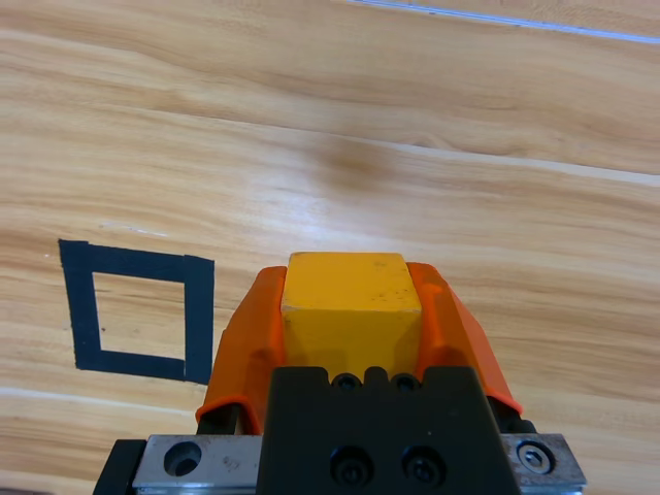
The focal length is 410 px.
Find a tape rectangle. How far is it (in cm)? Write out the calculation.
Position in the image: (135, 310)
Endpoints: (69, 303), (212, 321)
Span in the image = √((212 − 69)² + (321 − 303)²) = 144 px
Real span ≈ 10.0 cm
Depth = focal length × real span ÷ span in the image = 410 × 10.0 ÷ 144 = 28.5 cm
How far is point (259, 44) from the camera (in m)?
0.211
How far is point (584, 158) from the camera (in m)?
0.226
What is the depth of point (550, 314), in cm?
26.4
